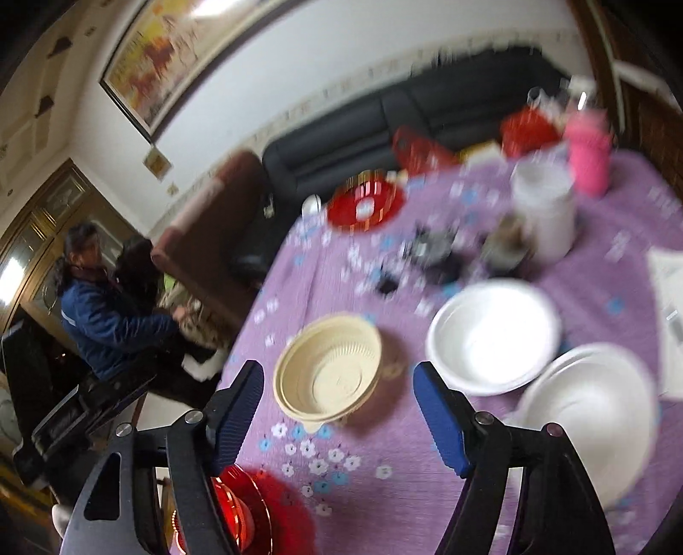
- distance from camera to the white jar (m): 0.205
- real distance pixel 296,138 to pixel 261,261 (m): 0.738
